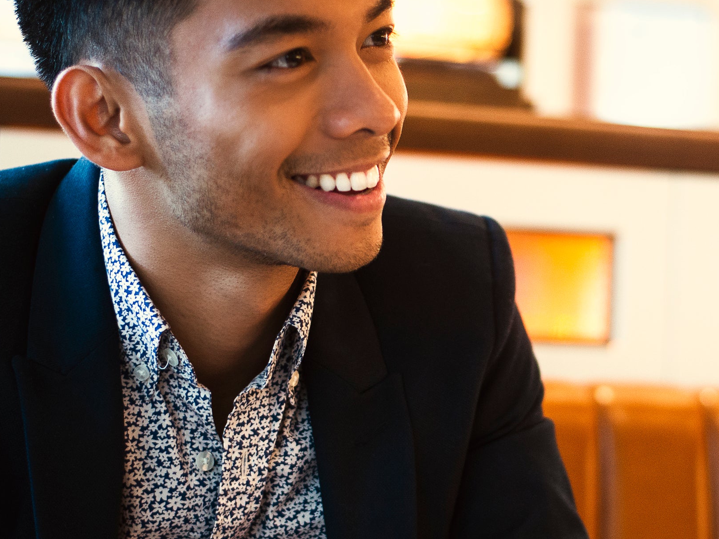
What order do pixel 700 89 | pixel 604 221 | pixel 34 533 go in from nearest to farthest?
pixel 34 533 < pixel 604 221 < pixel 700 89

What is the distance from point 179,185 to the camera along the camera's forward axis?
4.31 ft

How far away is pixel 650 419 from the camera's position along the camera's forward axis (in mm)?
1682

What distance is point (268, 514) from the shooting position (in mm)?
1323

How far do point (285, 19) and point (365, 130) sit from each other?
99 mm

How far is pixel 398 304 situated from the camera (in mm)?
1415

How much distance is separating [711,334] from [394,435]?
81 centimetres

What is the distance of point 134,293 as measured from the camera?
1.33m

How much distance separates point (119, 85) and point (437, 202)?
0.67m

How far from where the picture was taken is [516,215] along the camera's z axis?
1944 mm

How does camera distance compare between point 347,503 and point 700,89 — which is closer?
point 347,503

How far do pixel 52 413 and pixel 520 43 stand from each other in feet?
4.34

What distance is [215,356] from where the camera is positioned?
1381mm

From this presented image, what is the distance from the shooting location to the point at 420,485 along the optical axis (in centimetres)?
136

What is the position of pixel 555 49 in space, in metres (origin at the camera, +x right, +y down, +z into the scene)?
(0.49, -0.55, 4.19)

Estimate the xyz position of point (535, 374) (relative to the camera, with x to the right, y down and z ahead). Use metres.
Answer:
(0.15, 0.09, 1.47)

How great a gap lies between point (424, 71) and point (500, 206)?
30 centimetres

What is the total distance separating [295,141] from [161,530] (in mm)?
308

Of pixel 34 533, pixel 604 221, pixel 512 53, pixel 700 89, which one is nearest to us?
pixel 34 533

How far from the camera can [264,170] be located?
127 centimetres

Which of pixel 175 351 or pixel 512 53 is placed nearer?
pixel 175 351

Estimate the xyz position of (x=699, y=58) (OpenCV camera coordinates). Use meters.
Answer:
(0.87, -0.54, 4.28)

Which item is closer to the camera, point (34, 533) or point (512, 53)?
point (34, 533)
